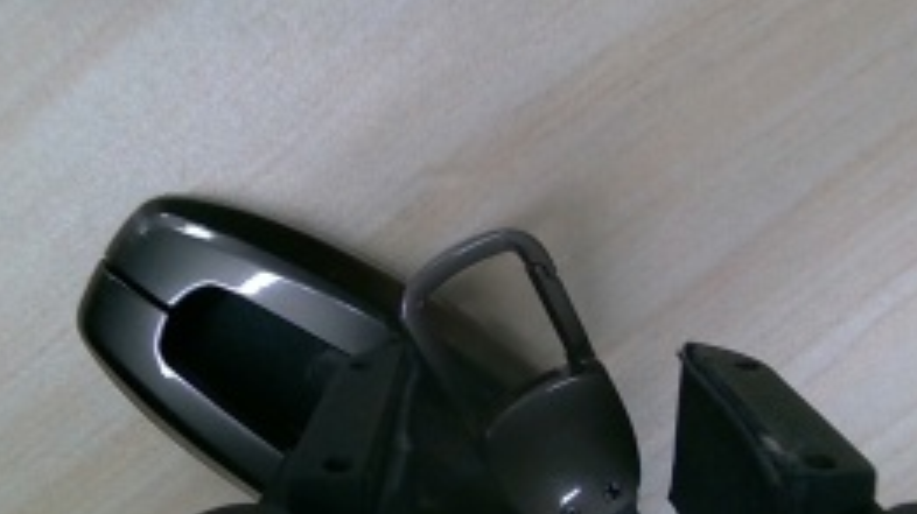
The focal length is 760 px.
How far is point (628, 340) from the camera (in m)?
0.129
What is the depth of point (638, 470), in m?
0.091
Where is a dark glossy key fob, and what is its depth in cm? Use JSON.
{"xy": [554, 435], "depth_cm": 8.7}
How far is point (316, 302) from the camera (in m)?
0.092
